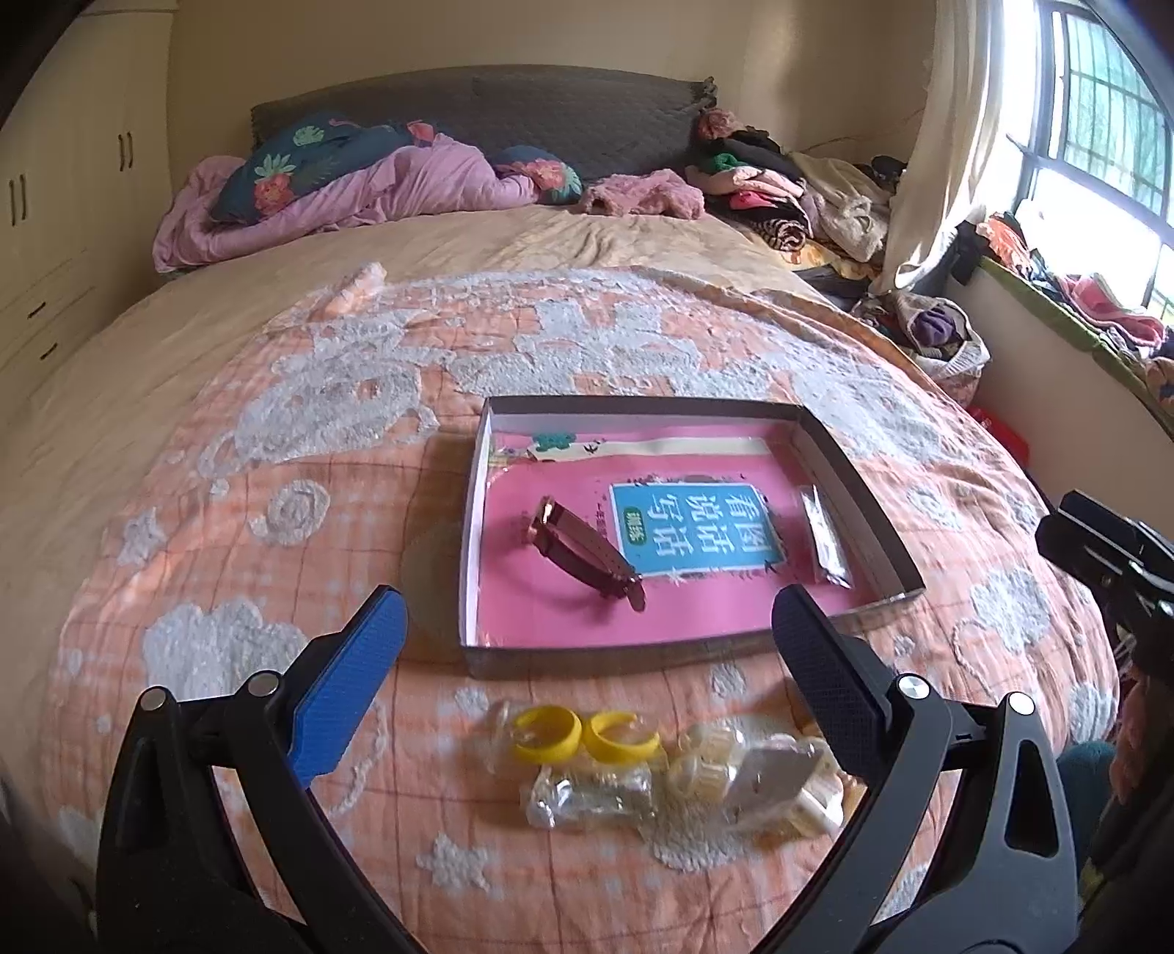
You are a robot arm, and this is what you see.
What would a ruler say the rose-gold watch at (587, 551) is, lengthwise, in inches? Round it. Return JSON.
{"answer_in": 3}

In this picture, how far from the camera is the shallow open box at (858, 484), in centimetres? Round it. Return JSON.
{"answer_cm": 33}

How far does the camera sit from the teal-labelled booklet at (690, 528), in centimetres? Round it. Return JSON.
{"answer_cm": 32}

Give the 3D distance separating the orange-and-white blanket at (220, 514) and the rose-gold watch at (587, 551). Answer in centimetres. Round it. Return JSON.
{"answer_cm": 30}

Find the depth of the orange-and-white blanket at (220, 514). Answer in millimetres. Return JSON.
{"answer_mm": 278}

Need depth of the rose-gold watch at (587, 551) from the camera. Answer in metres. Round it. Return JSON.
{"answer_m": 0.27}

